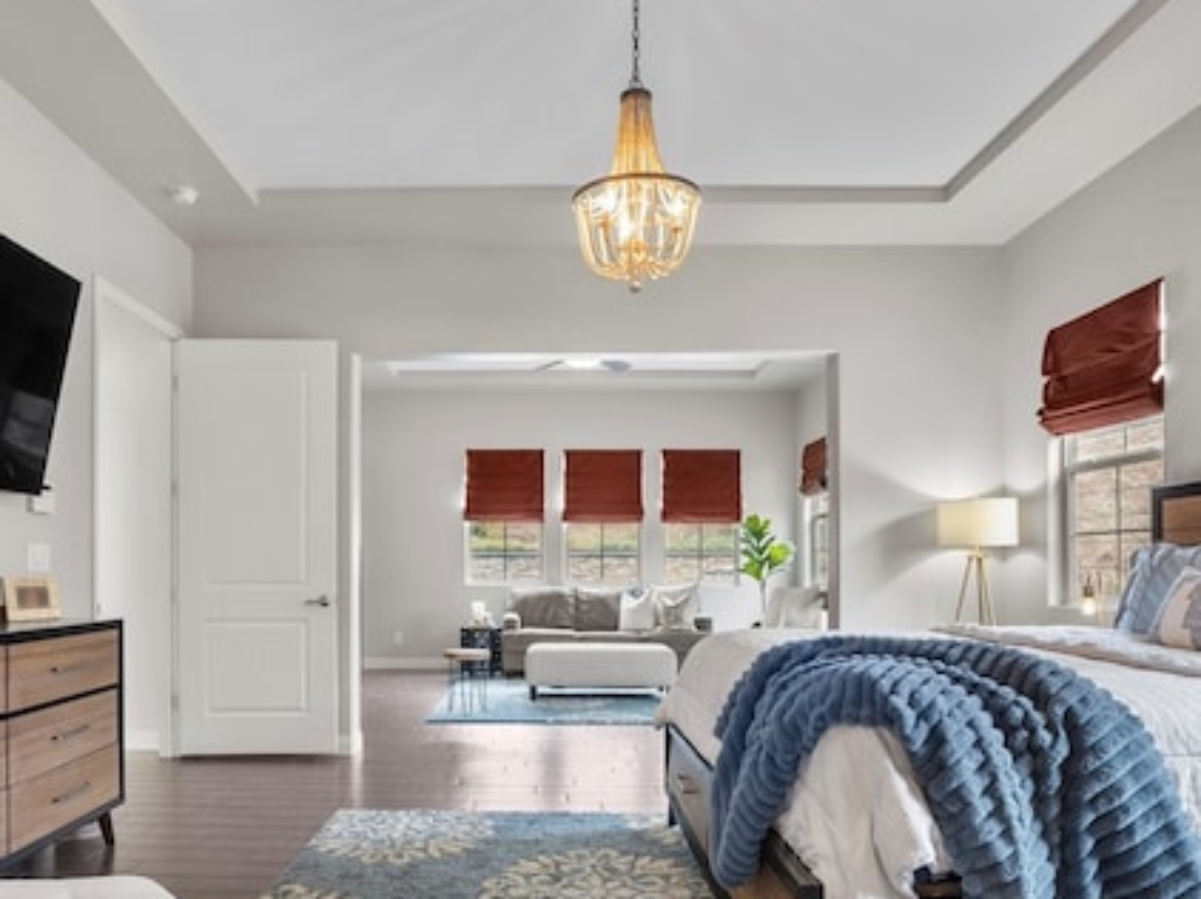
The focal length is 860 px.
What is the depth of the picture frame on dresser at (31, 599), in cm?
314.8
